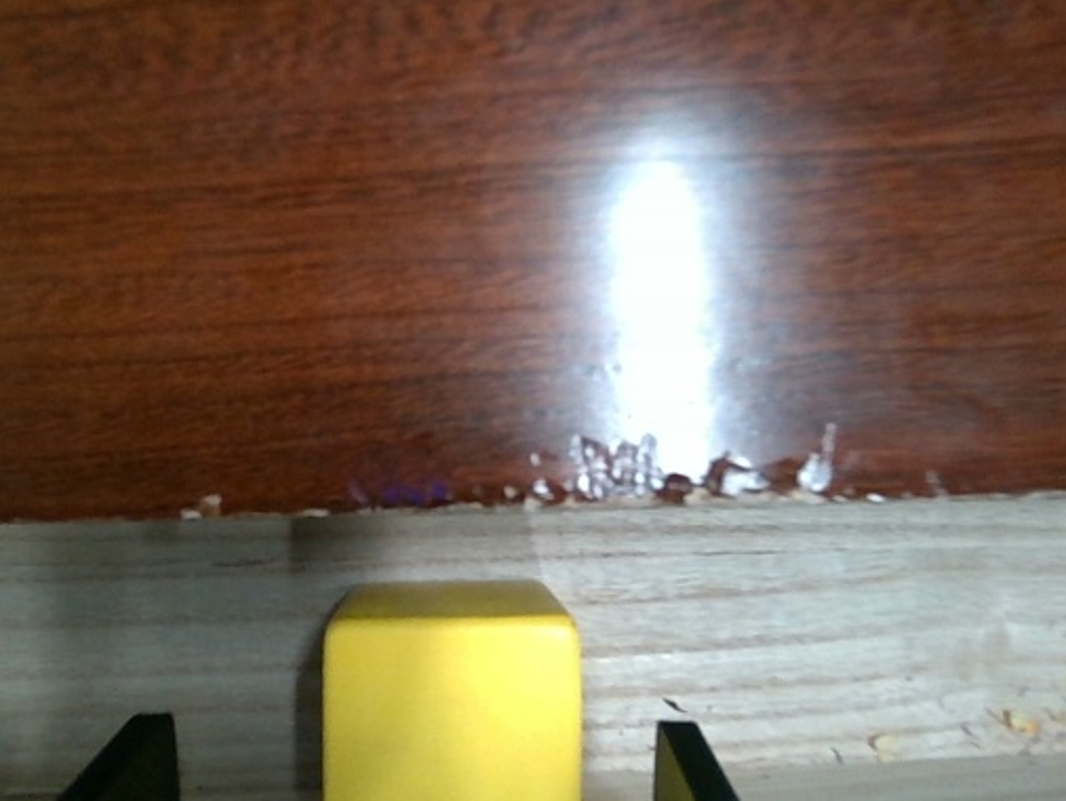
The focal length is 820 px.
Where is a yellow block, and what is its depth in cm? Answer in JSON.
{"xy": [451, 681], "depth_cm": 16.0}
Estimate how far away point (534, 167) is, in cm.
12.7
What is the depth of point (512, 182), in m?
0.126
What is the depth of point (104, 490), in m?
0.121
